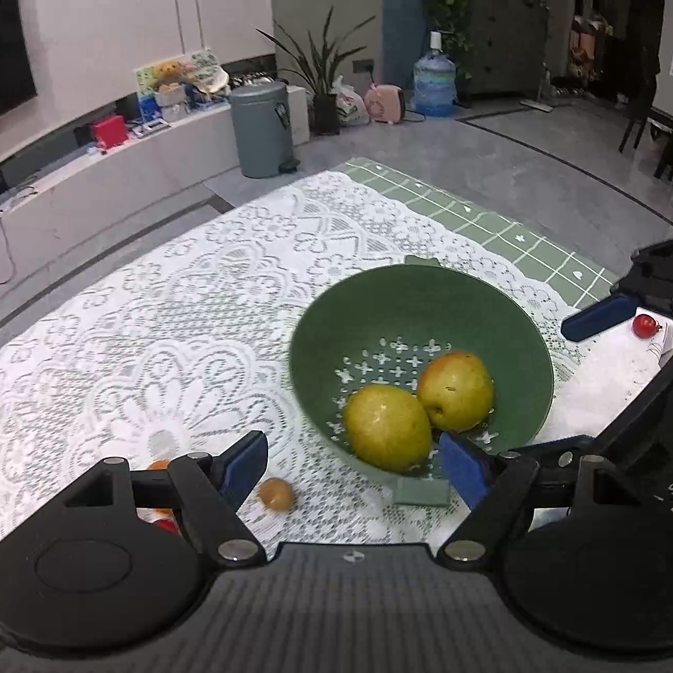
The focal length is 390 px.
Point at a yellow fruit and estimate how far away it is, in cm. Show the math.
Position in the image: (383, 419)
Opposite edges: (363, 387), (410, 467)
Span in the image = sqrt((410 - 363)**2 + (467 - 387)**2) = 93 px
True span ~ 6.7 cm
Depth = focal length * true span / span in the image = 390 * 6.7 / 93 = 28.1 cm
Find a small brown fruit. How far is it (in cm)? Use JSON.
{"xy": [277, 494], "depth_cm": 26.6}
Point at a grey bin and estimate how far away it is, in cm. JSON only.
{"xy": [260, 111], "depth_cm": 131.8}
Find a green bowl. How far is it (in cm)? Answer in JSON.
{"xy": [375, 328], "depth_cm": 36.6}
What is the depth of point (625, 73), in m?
2.89
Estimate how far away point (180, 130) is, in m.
1.35
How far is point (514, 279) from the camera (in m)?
0.45
